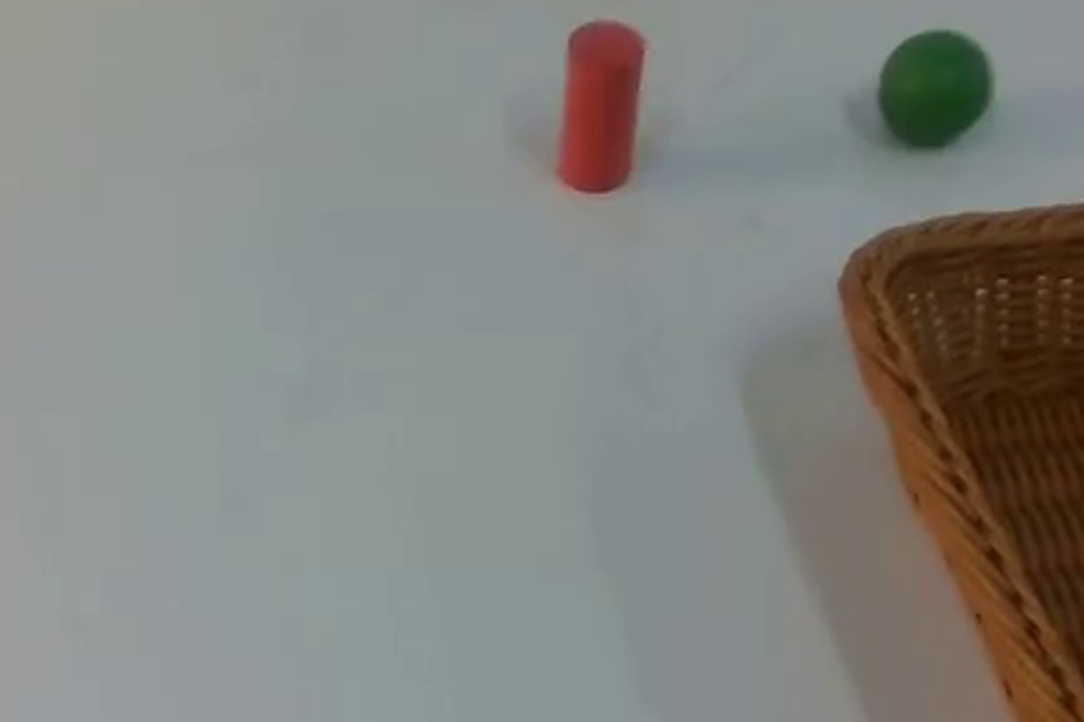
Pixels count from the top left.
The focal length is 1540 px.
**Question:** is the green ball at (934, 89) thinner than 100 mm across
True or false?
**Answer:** True.

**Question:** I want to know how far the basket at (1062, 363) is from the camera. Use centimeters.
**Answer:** Approximately 54.0 cm.

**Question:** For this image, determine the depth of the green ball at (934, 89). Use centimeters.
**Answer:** Approximately 62.0 cm.

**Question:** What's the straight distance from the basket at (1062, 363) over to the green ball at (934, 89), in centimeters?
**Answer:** Approximately 14.2 cm.

